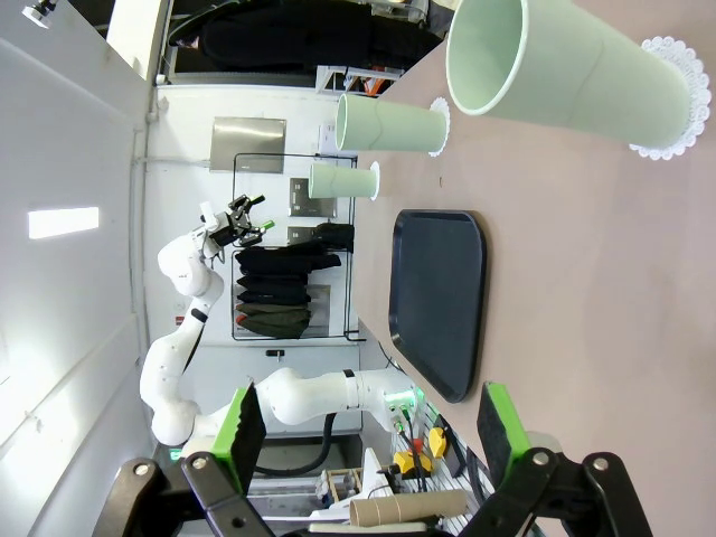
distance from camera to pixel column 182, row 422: 0.956 m
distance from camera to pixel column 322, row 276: 4.518 m
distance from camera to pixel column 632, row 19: 0.223 m
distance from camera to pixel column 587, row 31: 0.153 m
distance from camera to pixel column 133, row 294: 3.739 m
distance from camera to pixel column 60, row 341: 2.200 m
